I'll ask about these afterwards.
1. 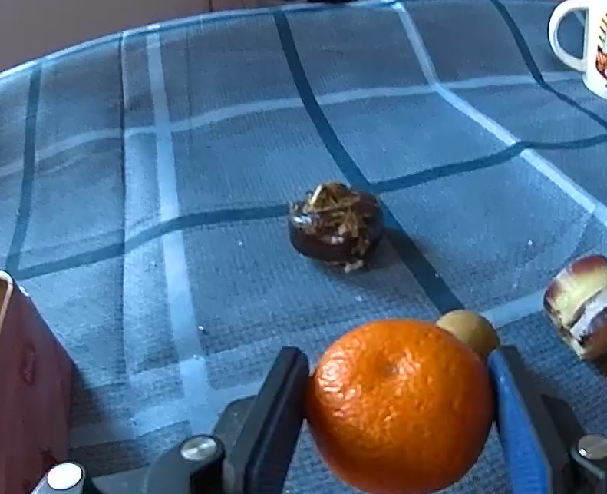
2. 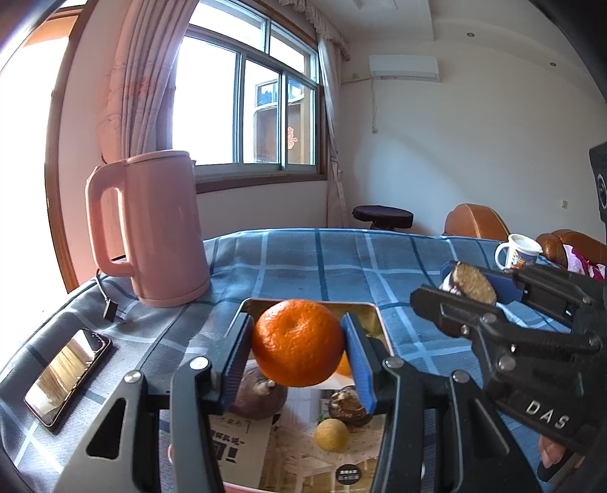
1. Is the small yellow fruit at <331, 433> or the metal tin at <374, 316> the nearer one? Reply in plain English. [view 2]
The small yellow fruit.
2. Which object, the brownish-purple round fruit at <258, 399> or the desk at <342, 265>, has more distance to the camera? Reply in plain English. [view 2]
The desk sits farther back.
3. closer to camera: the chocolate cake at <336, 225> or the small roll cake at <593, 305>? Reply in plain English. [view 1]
The small roll cake, it seems.
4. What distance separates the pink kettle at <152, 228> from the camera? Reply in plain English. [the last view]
It's 278 mm away.
